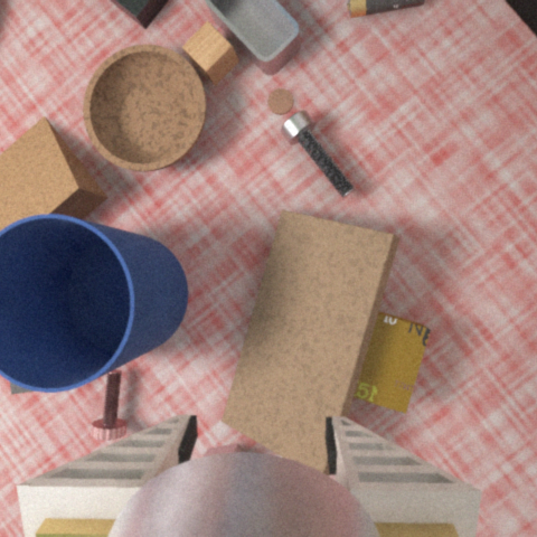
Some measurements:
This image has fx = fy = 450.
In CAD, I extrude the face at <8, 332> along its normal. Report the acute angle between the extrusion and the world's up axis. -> about 89°
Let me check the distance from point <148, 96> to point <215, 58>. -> about 6 cm
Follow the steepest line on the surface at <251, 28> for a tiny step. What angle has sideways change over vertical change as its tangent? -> about 90°
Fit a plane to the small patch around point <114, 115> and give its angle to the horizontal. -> about 36°
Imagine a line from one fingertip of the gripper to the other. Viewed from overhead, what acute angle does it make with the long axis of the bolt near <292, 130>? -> about 52°
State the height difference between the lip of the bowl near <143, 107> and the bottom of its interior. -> about 2 cm
